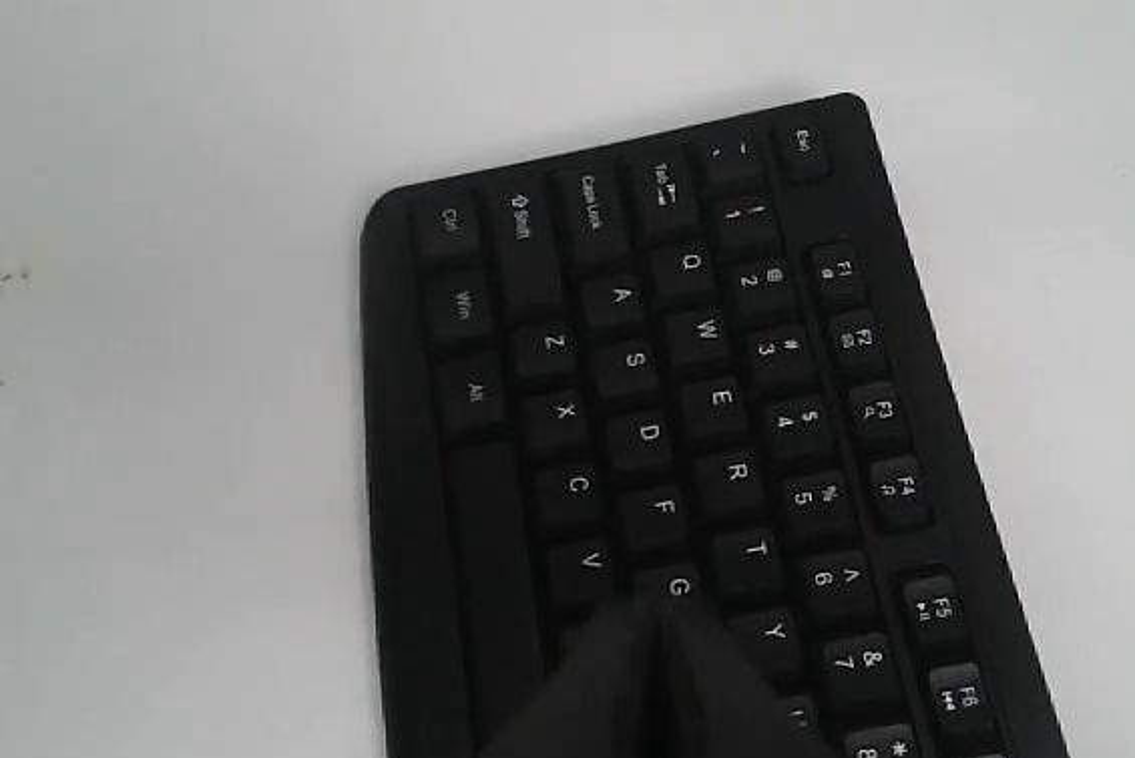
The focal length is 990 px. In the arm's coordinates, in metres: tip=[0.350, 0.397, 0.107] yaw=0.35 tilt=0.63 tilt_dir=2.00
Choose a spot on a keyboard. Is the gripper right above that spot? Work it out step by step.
Keyboard: at (653, 360)
Where the gripper would land: (665, 720)
Gap right in the image: about -0.003 m
Gap up in the image: about 0.085 m
Image right, in the arm's axes = (cos(yaw), sin(yaw)) = (cos(0.35), sin(0.35)) = (0.939, 0.343)
Image up, in the arm's axes = (-sin(yaw), cos(yaw)) = (-0.343, 0.939)
Move = gap right * image right + gap up * image up = -0.003 * (0.939, 0.343) + 0.085 * (-0.343, 0.939) = (-0.032, 0.079) m
New position = tip + move = (0.350, 0.397) + (-0.032, 0.079) = (0.318, 0.476) m
Length of the move = sqrt((-0.032)^2 + 0.079^2) = 0.085 m
Lined up (within 0.02 m)? 0.085 >= 0.02, so no
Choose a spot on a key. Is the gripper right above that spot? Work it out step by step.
Key: at (471, 387)
Where the gripper would land: (665, 720)
Gap right in the image: about -0.048 m
Gap up in the image: about 0.078 m
Image right, in the arm's axes = (cos(yaw), sin(yaw)) = (cos(0.35), sin(0.35)) = (0.939, 0.343)
Image up, in the arm's axes = (-sin(yaw), cos(yaw)) = (-0.343, 0.939)
Move = gap right * image right + gap up * image up = -0.048 * (0.939, 0.343) + 0.078 * (-0.343, 0.939) = (-0.072, 0.057) m
New position = tip + move = (0.350, 0.397) + (-0.072, 0.057) = (0.278, 0.454) m
Length of the move = sqrt((-0.072)^2 + 0.057^2) = 0.092 m
Lined up (within 0.02 m)? 0.092 >= 0.02, so no
